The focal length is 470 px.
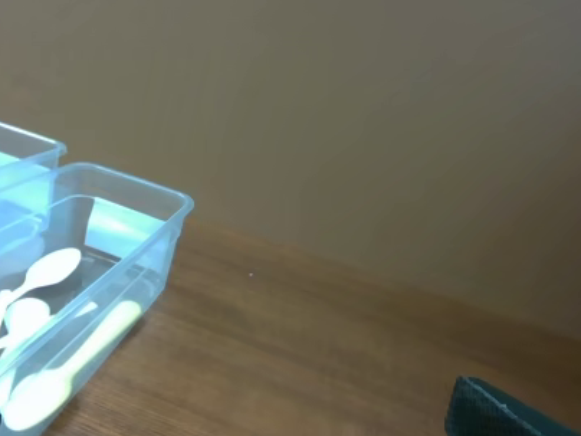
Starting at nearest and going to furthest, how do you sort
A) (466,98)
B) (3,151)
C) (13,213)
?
1. (13,213)
2. (3,151)
3. (466,98)

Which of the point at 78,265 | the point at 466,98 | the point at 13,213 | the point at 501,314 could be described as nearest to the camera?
the point at 13,213

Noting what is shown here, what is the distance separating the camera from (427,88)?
1.815ft

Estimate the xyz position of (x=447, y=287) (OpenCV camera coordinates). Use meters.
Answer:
(0.201, 0.090, 0.639)

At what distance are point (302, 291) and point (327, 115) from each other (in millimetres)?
211

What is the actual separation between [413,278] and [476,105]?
0.741 feet

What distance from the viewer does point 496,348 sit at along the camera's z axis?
1.826 feet

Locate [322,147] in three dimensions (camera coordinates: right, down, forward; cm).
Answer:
(3.7, -8.7, 59.0)

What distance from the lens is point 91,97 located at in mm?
596

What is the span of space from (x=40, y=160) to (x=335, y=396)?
0.35 meters

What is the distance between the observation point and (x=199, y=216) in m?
0.64

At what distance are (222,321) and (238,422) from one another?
0.390 feet

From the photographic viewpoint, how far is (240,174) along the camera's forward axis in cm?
61.4

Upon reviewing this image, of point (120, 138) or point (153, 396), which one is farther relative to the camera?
point (120, 138)

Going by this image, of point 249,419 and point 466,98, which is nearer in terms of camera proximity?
point 249,419

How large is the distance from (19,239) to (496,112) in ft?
1.73

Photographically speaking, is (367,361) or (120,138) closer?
(367,361)

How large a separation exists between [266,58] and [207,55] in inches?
2.86

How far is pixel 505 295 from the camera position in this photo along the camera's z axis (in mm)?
636

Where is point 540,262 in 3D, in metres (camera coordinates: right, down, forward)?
(0.300, 0.055, 0.615)

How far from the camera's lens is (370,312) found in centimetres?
54.4

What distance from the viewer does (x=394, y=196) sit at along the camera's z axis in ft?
1.98

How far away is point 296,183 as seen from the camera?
61.0 centimetres
